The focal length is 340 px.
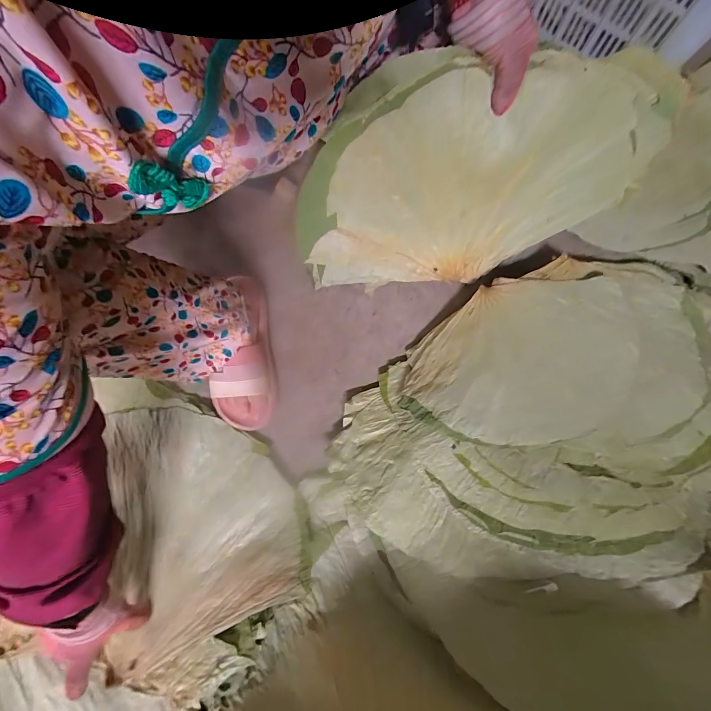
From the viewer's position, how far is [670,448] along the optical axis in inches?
19.19

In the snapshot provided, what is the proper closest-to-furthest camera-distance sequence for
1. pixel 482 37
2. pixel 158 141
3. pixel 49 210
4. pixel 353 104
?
1. pixel 49 210
2. pixel 158 141
3. pixel 482 37
4. pixel 353 104

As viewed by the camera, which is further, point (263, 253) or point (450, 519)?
point (263, 253)

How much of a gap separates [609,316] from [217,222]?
692 mm

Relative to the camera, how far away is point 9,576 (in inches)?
10.55

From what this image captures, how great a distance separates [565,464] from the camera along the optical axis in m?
0.44

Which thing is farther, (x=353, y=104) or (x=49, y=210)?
(x=353, y=104)

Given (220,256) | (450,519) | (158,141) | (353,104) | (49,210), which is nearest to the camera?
(49,210)

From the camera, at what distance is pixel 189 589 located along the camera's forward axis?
1.502 ft

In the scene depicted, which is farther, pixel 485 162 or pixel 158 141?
pixel 485 162

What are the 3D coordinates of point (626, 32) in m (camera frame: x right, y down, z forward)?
(0.483, -0.576, 0.603)

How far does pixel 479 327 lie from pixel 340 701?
1.678 feet

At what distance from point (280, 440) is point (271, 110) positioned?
43.9cm

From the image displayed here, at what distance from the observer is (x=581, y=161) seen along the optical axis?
443 mm

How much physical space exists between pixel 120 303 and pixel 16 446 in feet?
0.51

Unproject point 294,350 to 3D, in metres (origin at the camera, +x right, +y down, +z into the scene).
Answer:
(-0.104, -0.008, 0.579)

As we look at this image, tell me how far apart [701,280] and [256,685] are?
961mm

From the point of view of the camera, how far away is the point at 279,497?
500 millimetres

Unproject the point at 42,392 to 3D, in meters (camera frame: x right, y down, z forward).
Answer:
(-0.182, 0.021, 0.197)

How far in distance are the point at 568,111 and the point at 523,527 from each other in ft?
1.64

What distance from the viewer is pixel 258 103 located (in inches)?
7.95

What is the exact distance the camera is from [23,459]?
21.2cm

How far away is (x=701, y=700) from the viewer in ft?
1.03
